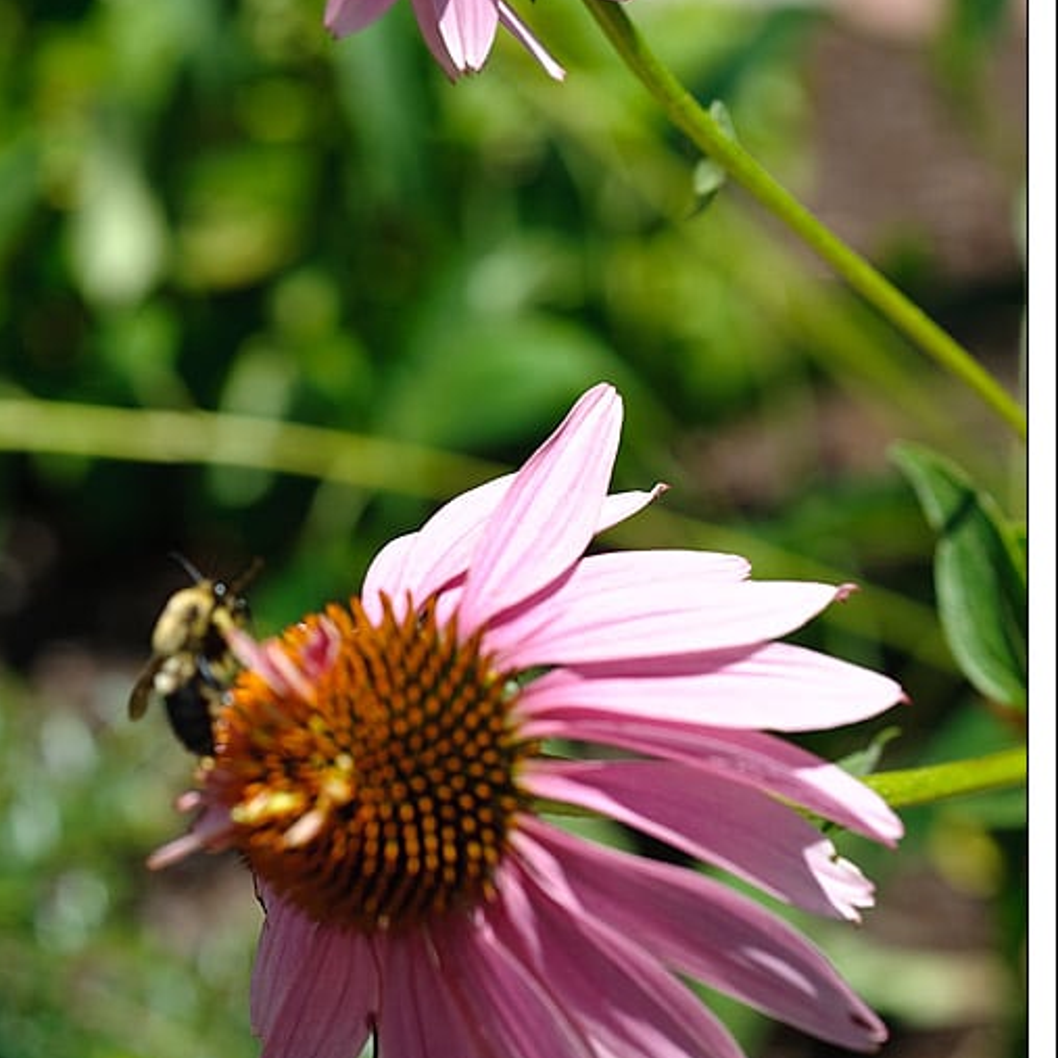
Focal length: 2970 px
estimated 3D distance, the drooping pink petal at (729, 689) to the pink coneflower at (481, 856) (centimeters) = 3.4
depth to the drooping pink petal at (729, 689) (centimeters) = 30.6
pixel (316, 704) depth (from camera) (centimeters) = 32.3
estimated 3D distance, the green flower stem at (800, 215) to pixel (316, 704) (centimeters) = 8.3
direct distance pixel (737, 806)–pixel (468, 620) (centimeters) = 4.1
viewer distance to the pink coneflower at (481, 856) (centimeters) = 31.7
